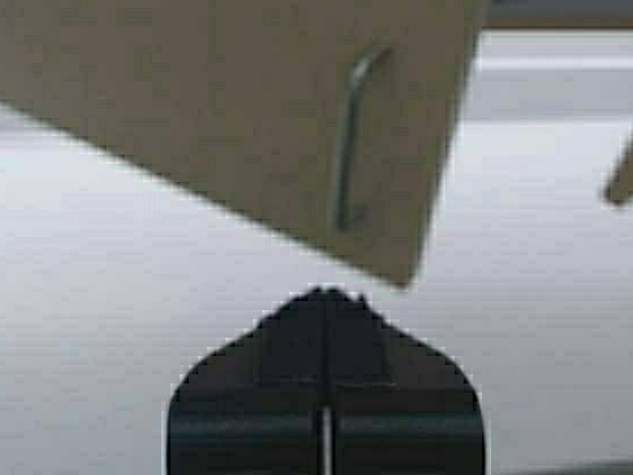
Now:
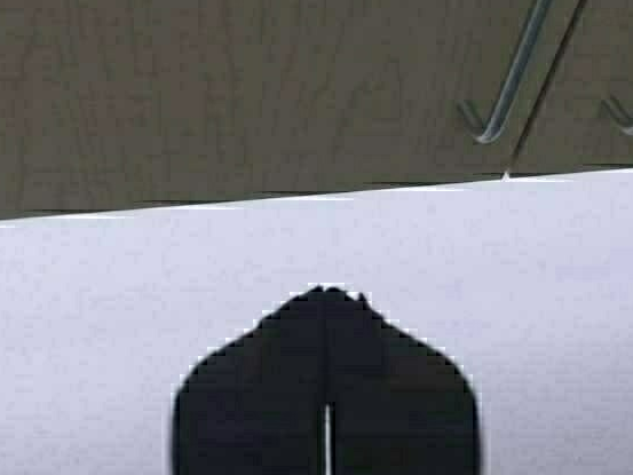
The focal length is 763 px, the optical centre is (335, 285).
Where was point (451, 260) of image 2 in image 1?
[454, 190]
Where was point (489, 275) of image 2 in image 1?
[483, 201]
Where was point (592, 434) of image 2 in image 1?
[550, 304]
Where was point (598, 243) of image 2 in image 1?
[573, 186]
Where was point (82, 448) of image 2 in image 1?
[179, 284]
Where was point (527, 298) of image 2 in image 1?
[511, 217]
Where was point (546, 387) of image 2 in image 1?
[519, 273]
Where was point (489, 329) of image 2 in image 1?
[479, 235]
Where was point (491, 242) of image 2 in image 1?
[487, 180]
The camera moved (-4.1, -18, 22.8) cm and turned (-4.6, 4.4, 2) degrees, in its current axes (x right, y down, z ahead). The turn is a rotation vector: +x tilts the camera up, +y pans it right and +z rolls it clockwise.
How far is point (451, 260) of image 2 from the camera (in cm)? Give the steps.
Same point in image 1: (454, 190)
Lens distortion: small
Without the rotation = (454, 190) rotated by (4.6, -4.4, -2) degrees = (391, 125)
Shift in y = 125 - 260 = -135 px
Pixels from centre = 125 - 285 = -160 px
Depth = (focal length × move down - pixels from centre × move ahead) / shift = (763 × (-18) - (-160) × 22.8) / (-135) = (-13734 - (-3648)) / (-135) = -10086 / (-135) = 74.7 cm
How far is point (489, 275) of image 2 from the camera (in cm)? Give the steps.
Same point in image 1: (483, 201)
Lens distortion: small
Without the rotation = (483, 201) rotated by (4.6, -4.4, -2) degrees = (420, 136)
Shift in y = 136 - 275 = -139 px
Pixels from centre = 136 - 285 = -149 px
Depth = (focal length × move down - pixels from centre × move ahead) / shift = (763 × (-18) - (-149) × 22.8) / (-139) = (-13734 - (-3397.2)) / (-139) = -10336.8 / (-139) = 74.4 cm
